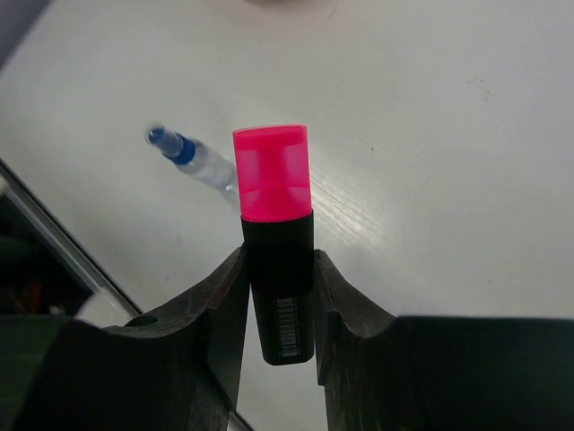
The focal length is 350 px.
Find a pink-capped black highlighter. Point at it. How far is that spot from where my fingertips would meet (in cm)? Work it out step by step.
Where the fingertips would meet: at (281, 258), depth ≈ 14.9 cm
Pink-capped black highlighter: at (272, 154), depth ≈ 12.2 cm
Ahead = object depth − fingertip depth = 12.2 − 14.9 = -2.7 cm
Right of the fingertips ≈ -0.2 cm
Down from the fingertips ≈ -3.9 cm
Total distance = √(ahead² + right² + down²) = √((-2.7)² + (-0.2)² + (-3.9)²) = 4.7 cm
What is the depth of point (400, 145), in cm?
33.8
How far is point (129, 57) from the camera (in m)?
0.441
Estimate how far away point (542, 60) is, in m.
0.319
